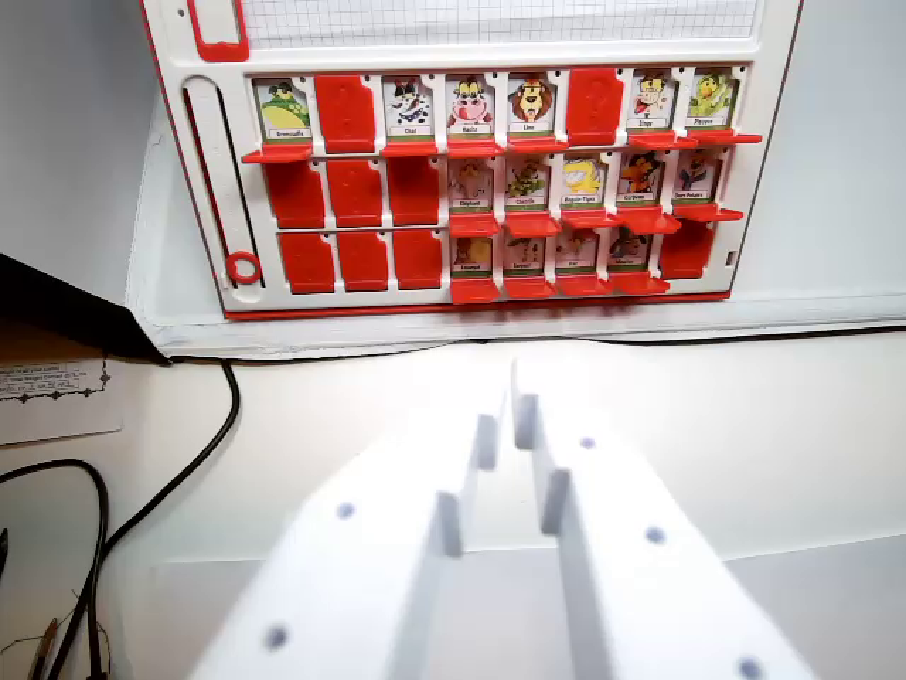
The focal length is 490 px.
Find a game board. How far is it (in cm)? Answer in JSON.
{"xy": [213, 170], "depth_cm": 25.9}
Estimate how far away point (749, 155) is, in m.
0.269
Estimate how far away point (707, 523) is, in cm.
27.5
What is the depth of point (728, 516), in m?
0.277
